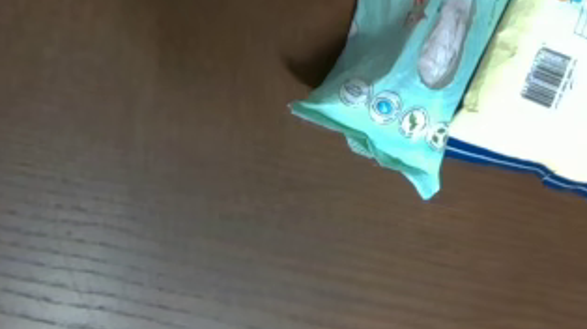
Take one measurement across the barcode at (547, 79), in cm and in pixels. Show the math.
Actual size ≈ 2.4 cm
Endpoints: (537, 104), (559, 52)
Size in pixels = sqrt((559 - 537)^2 + (104 - 52)^2) = 56 px
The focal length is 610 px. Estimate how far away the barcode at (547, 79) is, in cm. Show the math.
Distance = focal length * actual size / size in pixels = 610 * 2.4 / 56 = 26.1 cm
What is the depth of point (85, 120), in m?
0.256
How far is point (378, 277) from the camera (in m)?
0.301
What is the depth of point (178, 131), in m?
0.267
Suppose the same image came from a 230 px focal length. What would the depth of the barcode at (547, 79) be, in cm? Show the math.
Distance = focal length * actual size / size in pixels = 230 * 2.4 / 56 = 9.9 cm
